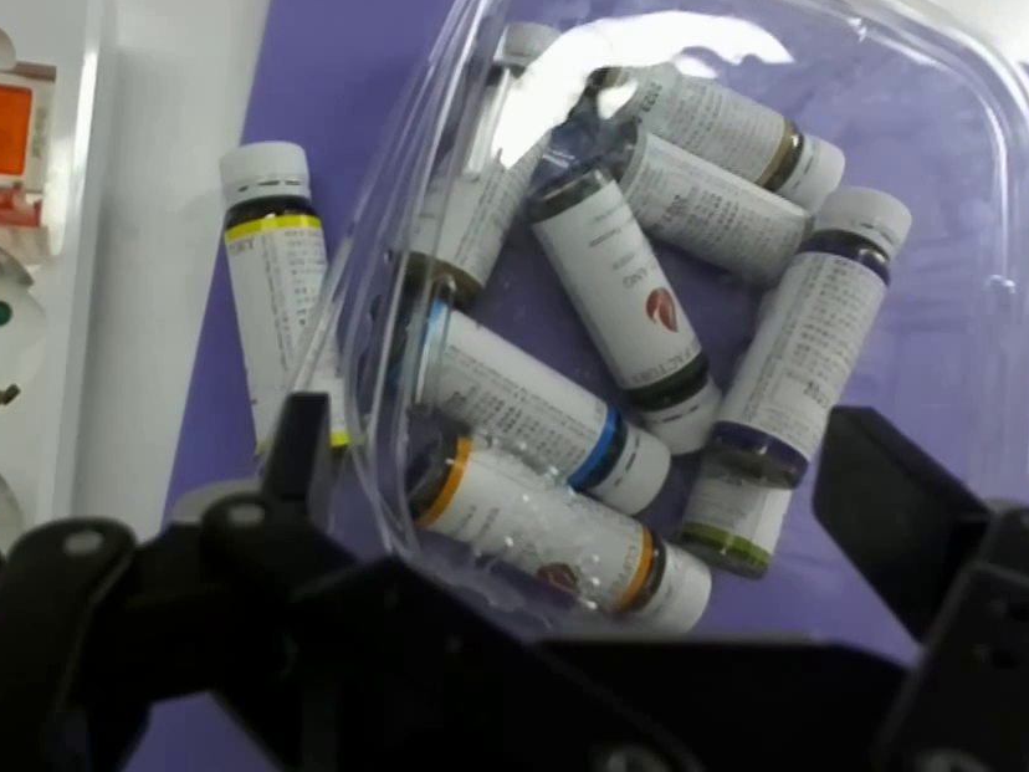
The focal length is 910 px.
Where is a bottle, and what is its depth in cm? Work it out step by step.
Pixel: (274, 287)
Opposite edges: (233, 303), (322, 289)
Apparent size = sqrt((322 - 233)**2 + (303 - 289)**2) = 90 px
Actual size ~ 2.1 cm
Distance = focal length * actual size / apparent size = 910 * 2.1 / 90 = 21.2 cm
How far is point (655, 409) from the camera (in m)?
0.236
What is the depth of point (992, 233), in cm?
29.0
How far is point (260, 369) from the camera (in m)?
0.215
